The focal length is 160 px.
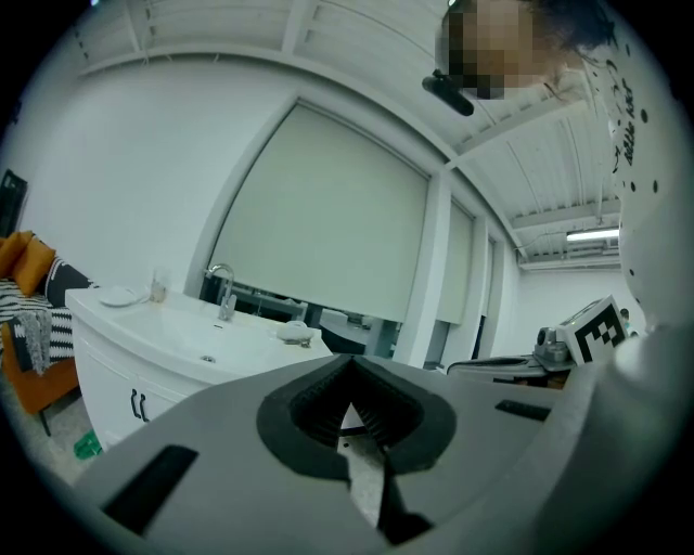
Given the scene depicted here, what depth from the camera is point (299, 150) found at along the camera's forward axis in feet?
2.65

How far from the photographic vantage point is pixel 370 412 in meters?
0.08

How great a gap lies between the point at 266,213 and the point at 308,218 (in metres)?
0.22

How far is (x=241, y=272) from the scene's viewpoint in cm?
71.1

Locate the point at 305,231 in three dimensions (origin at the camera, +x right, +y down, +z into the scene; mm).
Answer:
(-225, -235, 827)

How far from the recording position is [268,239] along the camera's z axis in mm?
759

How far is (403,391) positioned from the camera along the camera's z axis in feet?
0.20

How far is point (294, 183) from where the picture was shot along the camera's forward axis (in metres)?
0.80

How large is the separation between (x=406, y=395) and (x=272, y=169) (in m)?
1.04

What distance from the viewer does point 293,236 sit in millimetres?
804

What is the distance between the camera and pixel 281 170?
0.78 metres

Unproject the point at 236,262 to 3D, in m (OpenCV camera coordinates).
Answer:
(-0.540, -0.065, 0.705)

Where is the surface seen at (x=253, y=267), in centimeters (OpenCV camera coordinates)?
(-46.3, -4.4, 73.3)

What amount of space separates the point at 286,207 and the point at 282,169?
9.32 inches

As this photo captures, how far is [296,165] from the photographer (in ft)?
2.64
